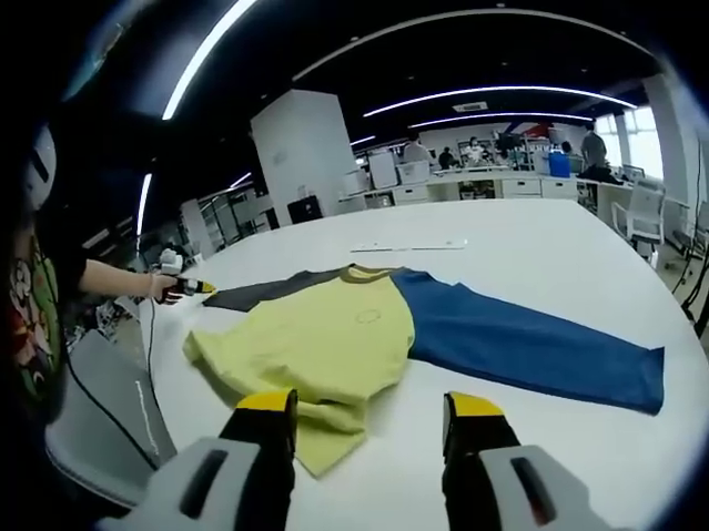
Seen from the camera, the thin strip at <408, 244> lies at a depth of 0.562 m.
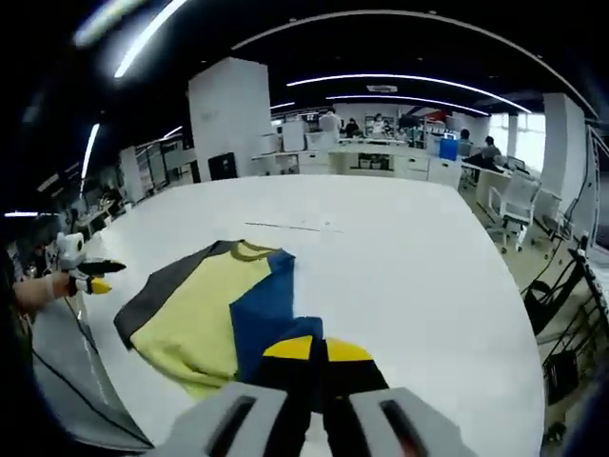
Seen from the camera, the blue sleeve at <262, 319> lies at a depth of 0.248 m.
